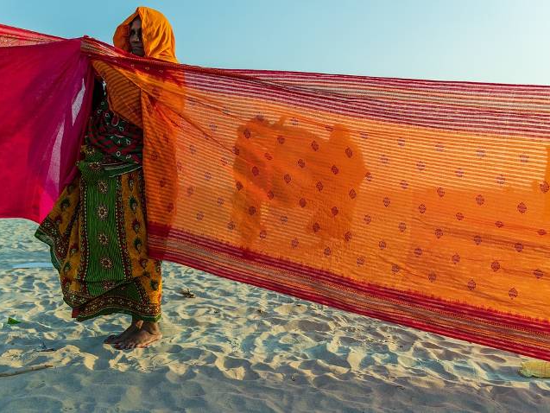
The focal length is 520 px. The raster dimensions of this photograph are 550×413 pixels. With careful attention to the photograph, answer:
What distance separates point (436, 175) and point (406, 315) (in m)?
0.72

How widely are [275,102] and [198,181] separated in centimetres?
63

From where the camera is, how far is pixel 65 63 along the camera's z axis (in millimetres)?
3176

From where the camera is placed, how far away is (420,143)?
2.69 meters

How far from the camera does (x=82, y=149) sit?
3.18m

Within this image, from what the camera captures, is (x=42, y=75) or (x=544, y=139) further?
(x=42, y=75)

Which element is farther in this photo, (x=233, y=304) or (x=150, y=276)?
(x=233, y=304)

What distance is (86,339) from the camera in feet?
11.8

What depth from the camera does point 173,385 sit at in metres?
2.86

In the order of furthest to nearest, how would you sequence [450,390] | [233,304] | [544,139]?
1. [233,304]
2. [450,390]
3. [544,139]

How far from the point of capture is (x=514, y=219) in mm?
2555

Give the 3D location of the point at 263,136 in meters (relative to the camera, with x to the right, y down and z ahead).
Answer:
(-0.06, -0.39, 2.90)

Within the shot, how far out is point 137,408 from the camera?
2.60m

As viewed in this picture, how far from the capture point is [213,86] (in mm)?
2965

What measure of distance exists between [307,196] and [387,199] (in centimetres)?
42

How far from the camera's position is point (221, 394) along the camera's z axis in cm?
278

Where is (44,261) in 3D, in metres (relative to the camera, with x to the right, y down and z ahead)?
(-2.94, 0.70, 6.57)

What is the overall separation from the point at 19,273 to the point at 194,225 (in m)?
3.78

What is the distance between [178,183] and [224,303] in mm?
1991

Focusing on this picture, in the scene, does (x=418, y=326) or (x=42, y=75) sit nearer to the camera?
(x=418, y=326)

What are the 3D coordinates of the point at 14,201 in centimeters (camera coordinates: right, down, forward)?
(-168, -3, 331)

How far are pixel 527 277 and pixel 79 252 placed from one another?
2555mm

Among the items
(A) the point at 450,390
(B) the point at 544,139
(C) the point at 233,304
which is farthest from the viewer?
(C) the point at 233,304
